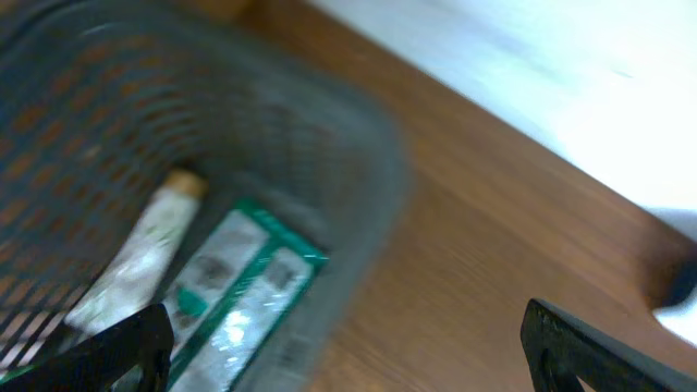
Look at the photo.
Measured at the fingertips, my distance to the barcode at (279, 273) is 35.6 cm.
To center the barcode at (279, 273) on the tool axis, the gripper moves 8.6 cm left and 20.4 cm down.
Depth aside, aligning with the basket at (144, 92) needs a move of 19.5 cm left and 1.5 cm up.
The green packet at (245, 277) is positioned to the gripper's left.
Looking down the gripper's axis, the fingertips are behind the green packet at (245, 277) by 27.3 cm.
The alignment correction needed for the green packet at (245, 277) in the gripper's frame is 12.7 cm left and 20.6 cm down.
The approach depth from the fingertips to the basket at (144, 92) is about 27.1 cm.
